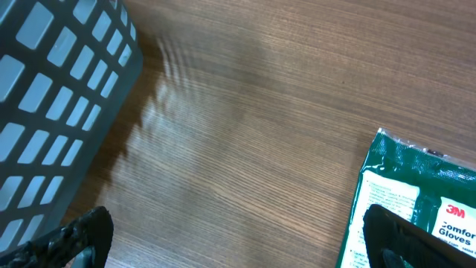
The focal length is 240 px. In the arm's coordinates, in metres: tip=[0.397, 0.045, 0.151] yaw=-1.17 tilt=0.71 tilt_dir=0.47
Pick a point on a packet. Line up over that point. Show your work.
Packet: pixel (415, 181)
Spot straight below the gripper: (247, 205)
Error right in the image: about 0.164 m
Error up in the image: about 0.024 m
Image right, in the arm's axes = (cos(yaw), sin(yaw)) = (cos(-1.17), sin(-1.17)) = (0.390, -0.921)
Image up, in the arm's axes = (-sin(yaw), cos(yaw)) = (0.921, 0.390)
Move = error right * image right + error up * image up = 0.164 * (0.390, -0.921) + 0.024 * (0.921, 0.390) = (0.086, -0.142) m
New position = tip + move = (0.397, 0.045) + (0.086, -0.142) = (0.483, -0.097) m
Distance to move = sqrt(0.086^2 + (-0.142)^2) = 0.166 m
Lined up to begin with (within 0.02 m)? 0.166 >= 0.02, so no
